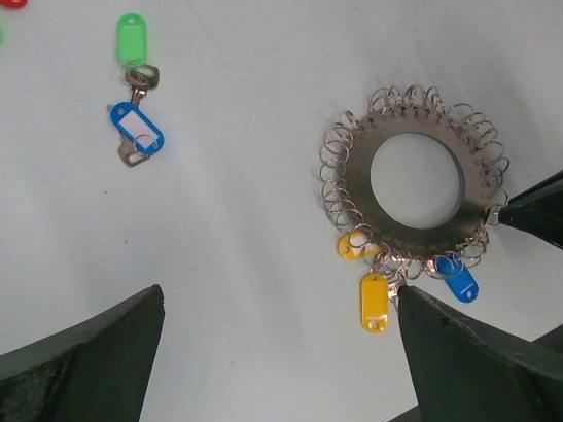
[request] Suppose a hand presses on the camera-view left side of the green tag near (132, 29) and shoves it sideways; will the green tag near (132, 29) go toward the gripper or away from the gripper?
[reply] toward the gripper
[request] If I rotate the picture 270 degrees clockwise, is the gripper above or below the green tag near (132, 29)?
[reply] above
